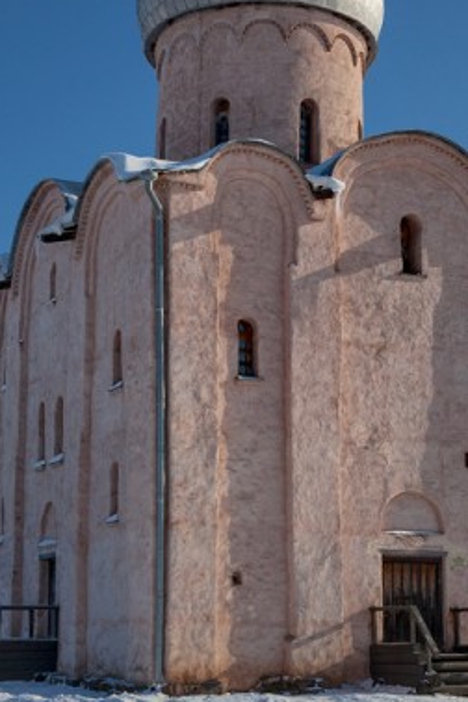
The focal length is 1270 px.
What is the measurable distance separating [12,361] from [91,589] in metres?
6.13

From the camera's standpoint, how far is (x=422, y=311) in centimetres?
1817

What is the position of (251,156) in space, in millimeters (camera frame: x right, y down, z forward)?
(246, -2677, 17498)

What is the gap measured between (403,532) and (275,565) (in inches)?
78.3

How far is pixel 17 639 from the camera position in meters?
19.0

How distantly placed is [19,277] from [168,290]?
6.93 m

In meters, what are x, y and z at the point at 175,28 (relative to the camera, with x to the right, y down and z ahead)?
(-0.96, -5.31, 21.01)

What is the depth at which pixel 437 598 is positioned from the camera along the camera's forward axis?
692 inches

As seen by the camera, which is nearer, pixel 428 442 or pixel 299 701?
pixel 299 701

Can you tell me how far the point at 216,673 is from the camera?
52.5ft

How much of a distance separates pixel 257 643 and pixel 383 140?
736 centimetres

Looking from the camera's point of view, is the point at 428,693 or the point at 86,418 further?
the point at 86,418

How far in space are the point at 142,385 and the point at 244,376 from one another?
141 cm

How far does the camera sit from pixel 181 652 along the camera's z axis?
52.0 ft

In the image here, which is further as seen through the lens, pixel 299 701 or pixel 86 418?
pixel 86 418

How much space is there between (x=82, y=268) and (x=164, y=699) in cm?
693

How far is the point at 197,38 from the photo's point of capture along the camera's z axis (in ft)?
67.9

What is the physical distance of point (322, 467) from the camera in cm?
1693

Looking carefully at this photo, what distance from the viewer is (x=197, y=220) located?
1702 cm

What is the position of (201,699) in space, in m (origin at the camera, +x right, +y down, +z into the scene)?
(-0.38, 4.12, 14.98)

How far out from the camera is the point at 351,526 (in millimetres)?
17146
